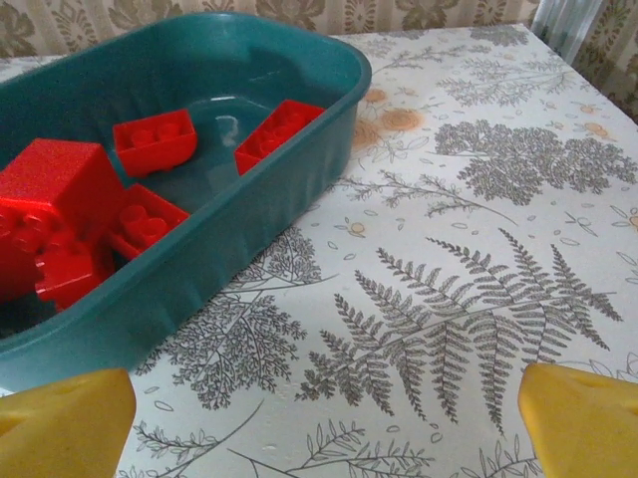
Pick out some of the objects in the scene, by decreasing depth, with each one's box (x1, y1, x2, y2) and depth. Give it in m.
teal plastic bin: [0, 13, 371, 391]; 0.288 m
red toy brick: [235, 101, 325, 175]; 0.257 m
red toy brick: [113, 110, 197, 177]; 0.236 m
red toy brick: [108, 184, 188, 260]; 0.199 m
red toy brick: [0, 229, 39, 303]; 0.184 m
red toy brick: [35, 235, 115, 312]; 0.166 m
red toy brick: [0, 138, 125, 250]; 0.153 m

